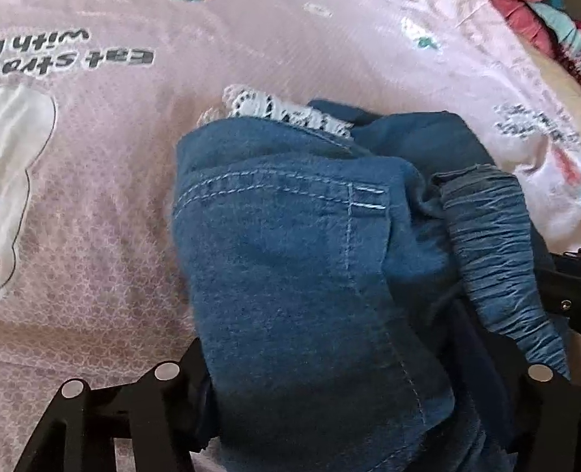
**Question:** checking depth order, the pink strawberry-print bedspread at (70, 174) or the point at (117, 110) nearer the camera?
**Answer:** The pink strawberry-print bedspread at (70, 174)

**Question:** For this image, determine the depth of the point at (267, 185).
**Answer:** ~10.4 cm

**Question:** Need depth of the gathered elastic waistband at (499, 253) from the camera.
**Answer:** ~10.6 cm

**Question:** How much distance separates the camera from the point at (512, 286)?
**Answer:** ~10.3 cm

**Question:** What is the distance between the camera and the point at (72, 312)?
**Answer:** ~11.7 cm

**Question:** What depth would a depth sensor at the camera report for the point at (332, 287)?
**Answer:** ~10.0 cm

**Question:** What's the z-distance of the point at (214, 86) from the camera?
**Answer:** ~21.7 cm

